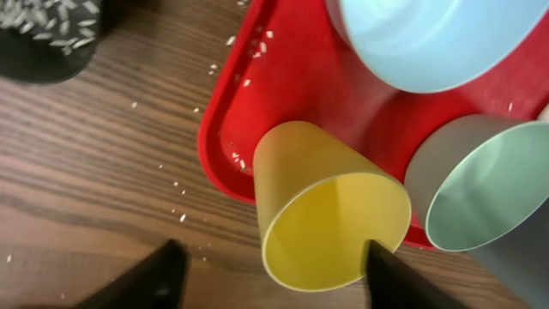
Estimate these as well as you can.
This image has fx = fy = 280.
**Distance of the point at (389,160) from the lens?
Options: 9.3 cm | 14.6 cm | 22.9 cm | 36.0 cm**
22.9 cm

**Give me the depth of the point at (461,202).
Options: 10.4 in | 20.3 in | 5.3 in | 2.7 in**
10.4 in

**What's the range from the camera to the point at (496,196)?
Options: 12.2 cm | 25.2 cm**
25.2 cm

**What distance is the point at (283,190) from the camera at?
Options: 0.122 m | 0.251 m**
0.122 m

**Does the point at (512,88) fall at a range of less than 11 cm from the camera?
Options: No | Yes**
No

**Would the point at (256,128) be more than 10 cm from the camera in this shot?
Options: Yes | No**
Yes

